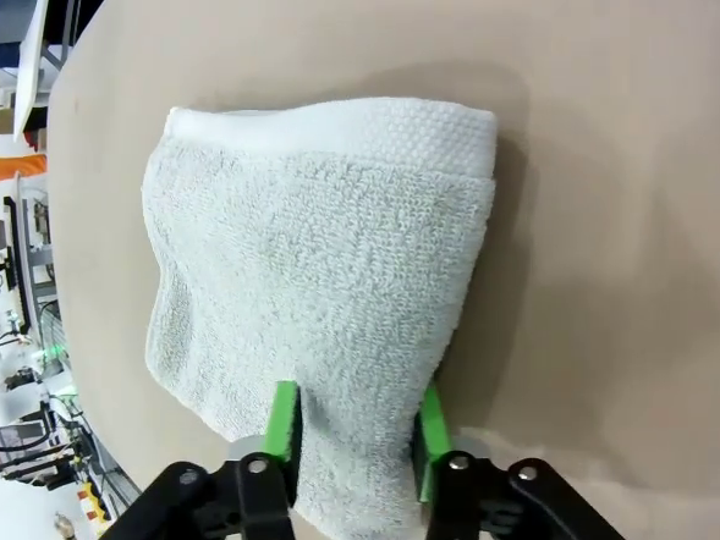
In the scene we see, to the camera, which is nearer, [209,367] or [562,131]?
[562,131]

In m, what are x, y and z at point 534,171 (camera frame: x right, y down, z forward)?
(0.050, -0.028, 0.119)

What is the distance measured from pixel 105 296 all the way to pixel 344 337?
1.274 ft

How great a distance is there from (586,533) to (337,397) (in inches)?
3.31

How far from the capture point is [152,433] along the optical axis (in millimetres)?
386

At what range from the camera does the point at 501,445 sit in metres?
0.138

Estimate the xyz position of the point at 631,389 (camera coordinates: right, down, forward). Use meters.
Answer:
(0.077, 0.033, 0.107)

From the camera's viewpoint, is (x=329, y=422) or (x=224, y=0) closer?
(x=329, y=422)

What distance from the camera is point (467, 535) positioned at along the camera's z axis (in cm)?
7.7

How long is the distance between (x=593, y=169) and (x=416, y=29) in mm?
75

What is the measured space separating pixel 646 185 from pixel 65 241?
670 mm

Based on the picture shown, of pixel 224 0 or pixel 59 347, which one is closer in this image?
pixel 224 0

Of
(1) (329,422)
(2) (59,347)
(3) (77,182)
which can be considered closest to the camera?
(1) (329,422)

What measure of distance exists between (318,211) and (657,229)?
96 mm

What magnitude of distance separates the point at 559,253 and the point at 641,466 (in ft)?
0.231

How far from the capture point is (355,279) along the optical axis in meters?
0.125

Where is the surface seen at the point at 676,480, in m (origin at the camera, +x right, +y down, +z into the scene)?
(0.095, 0.062, 0.097)

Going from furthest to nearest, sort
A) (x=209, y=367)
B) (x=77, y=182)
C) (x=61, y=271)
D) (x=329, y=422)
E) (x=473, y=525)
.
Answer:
(x=61, y=271) > (x=77, y=182) > (x=209, y=367) > (x=329, y=422) > (x=473, y=525)

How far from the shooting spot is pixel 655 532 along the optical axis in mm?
101

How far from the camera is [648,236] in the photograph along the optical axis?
0.326 ft

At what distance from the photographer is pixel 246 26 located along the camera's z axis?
7.71 inches

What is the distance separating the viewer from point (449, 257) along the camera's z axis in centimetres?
11.3

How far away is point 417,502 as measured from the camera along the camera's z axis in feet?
0.454
